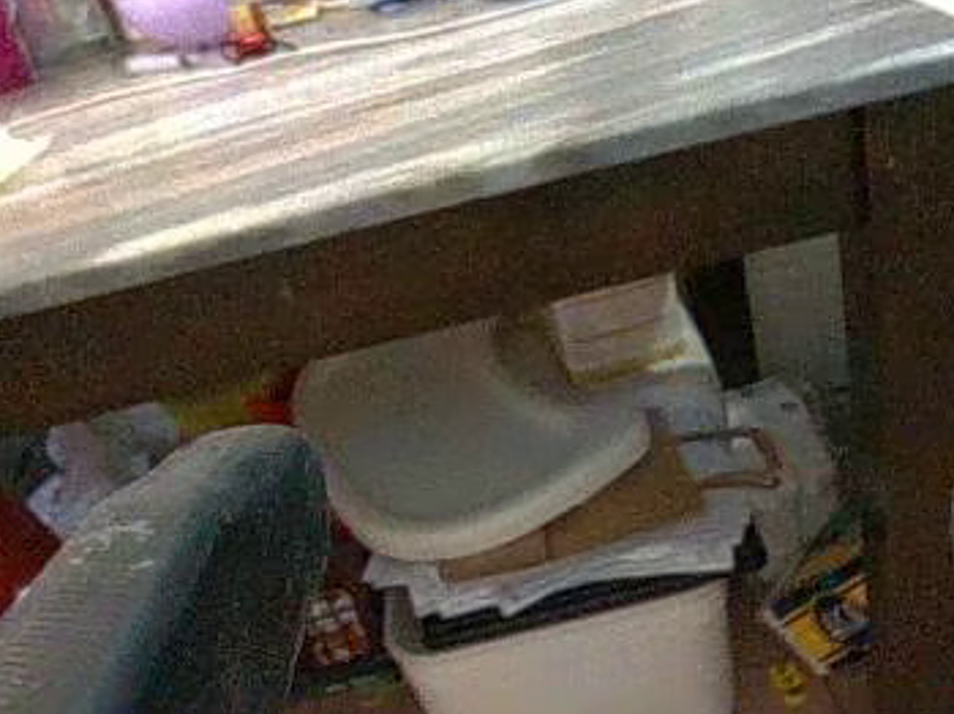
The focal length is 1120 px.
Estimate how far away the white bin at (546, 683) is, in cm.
106.3
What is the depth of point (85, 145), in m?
0.746
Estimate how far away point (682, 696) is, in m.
1.062
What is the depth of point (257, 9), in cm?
89.7
